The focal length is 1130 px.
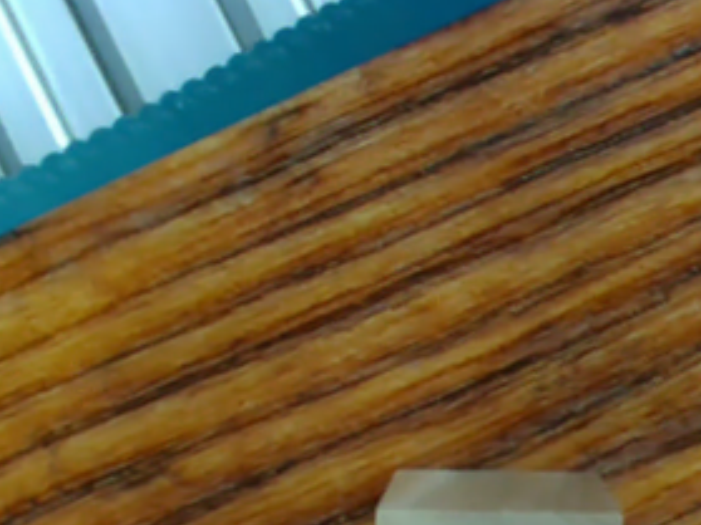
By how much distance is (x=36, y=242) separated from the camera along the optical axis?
1.109 ft

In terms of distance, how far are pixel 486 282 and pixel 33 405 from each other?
133mm

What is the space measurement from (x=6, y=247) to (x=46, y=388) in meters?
0.042

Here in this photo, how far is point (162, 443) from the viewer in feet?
1.089

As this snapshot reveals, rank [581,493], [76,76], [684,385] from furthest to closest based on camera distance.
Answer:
[76,76] → [684,385] → [581,493]

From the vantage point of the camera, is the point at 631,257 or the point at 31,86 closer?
the point at 631,257

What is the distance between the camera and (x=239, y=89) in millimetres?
332

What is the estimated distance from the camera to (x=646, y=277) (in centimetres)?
31.7

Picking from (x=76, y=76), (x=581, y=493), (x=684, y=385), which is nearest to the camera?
(x=581, y=493)

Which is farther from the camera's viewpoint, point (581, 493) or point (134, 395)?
point (134, 395)

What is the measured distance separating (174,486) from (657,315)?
14.6 cm

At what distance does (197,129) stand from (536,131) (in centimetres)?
9.7

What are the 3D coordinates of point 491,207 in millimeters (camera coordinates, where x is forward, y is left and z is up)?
(323, -40, 16)

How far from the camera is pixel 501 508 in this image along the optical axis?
0.254 meters

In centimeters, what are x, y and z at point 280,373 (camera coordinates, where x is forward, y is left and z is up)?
(32.9, 2.0, -3.2)

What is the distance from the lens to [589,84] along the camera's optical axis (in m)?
0.320

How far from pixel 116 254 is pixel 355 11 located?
98 millimetres

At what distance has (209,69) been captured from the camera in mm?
333

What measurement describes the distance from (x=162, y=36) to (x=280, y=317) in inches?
3.45

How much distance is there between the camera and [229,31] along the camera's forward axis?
13.15 inches

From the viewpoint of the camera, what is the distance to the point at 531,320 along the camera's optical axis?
320 millimetres

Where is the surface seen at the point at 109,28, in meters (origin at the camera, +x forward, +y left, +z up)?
(0.338, 0.069, 0.067)
